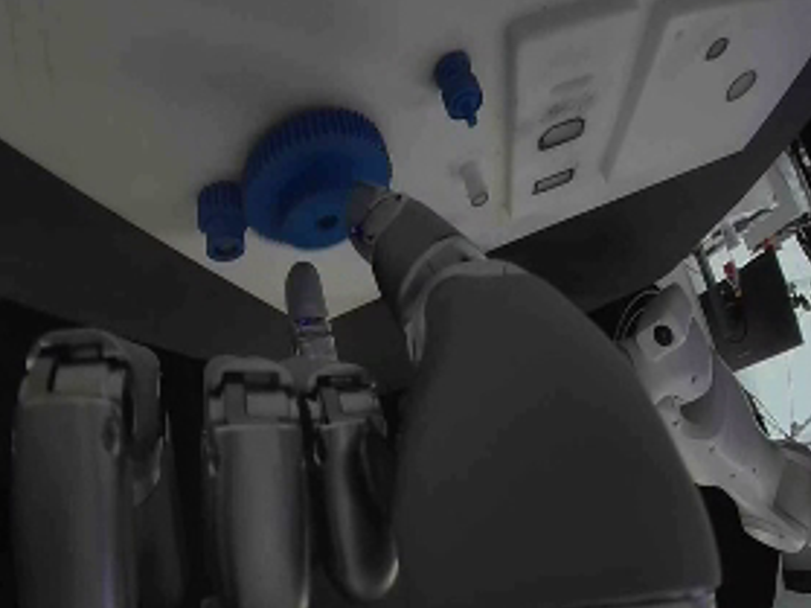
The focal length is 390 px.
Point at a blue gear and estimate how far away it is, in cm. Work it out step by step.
Pixel: (300, 176)
Edges: (264, 234), (361, 117)
Span in the image = √((361 - 264)² + (234 - 117)²) = 152 px
Actual span ≈ 5.4 cm
Distance = focal length × actual span / span in the image = 390 × 5.4 / 152 = 13.9 cm
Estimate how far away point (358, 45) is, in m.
0.111
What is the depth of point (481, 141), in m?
0.169
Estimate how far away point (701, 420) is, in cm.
32.6
